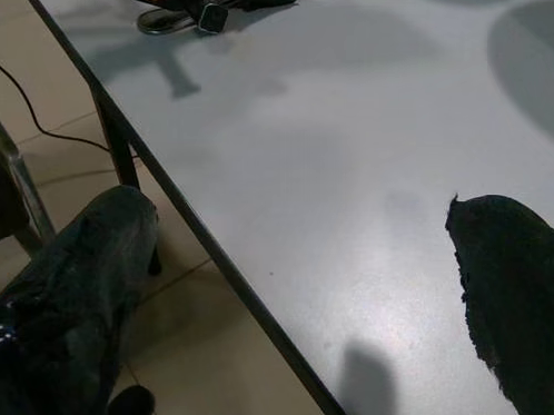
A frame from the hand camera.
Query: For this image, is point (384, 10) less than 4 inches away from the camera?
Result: No
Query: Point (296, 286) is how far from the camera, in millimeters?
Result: 171 millimeters
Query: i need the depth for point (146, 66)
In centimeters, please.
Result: 22.9 centimeters
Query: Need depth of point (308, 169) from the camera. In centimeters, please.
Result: 20.0 centimeters
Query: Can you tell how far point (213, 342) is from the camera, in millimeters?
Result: 842 millimeters
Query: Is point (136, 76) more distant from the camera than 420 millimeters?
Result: No
